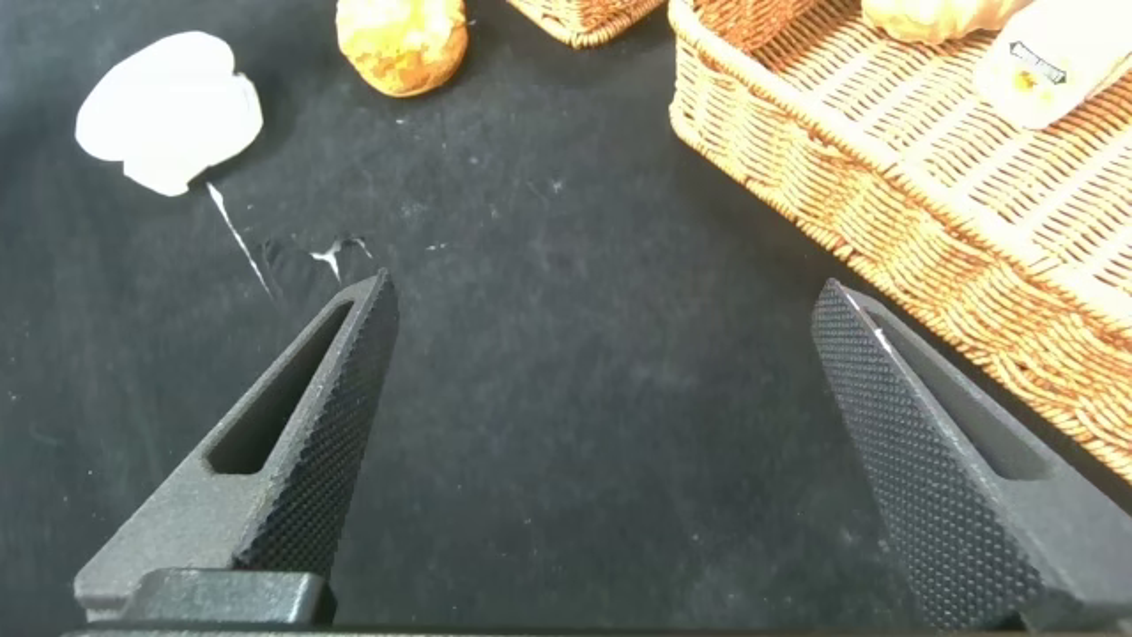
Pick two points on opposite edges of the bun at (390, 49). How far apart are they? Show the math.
Physical span ≈ 7.4 cm
Opposite edges: (340, 49), (466, 49)
Span in pixels = 466 - 340 = 126 px
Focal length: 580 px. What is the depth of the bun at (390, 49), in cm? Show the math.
Distance = focal length × physical span / span in pixels = 580 × 7.4 / 126 = 34.1 cm
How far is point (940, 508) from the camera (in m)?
0.078
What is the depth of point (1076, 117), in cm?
28.1
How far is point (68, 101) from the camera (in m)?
0.426
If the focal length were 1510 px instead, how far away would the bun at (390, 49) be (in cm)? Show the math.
Distance = focal length × physical span / span in pixels = 1510 × 7.4 / 126 = 88.7 cm
